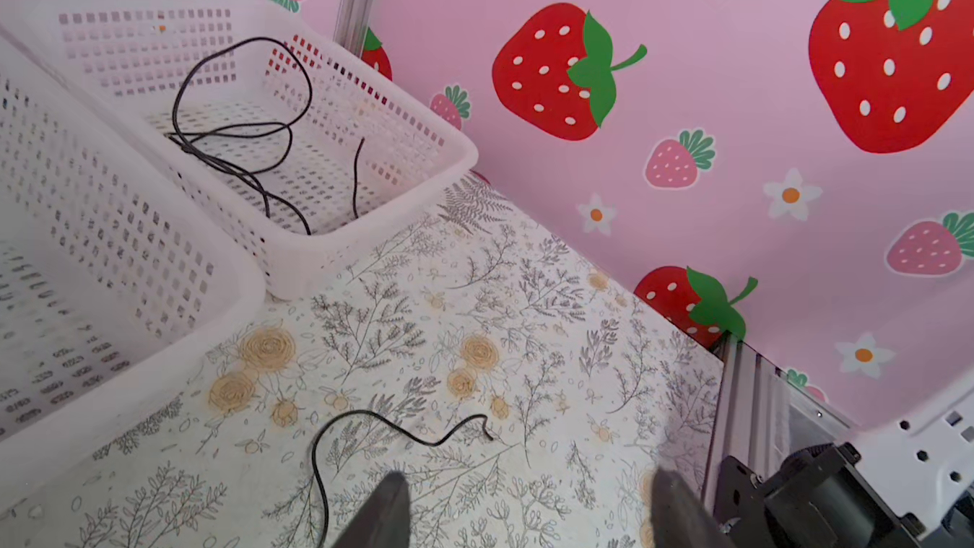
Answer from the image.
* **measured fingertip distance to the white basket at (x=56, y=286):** 422 mm
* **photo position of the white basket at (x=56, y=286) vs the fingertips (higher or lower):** higher
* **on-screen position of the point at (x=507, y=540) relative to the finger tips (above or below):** below
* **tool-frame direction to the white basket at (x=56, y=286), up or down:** down
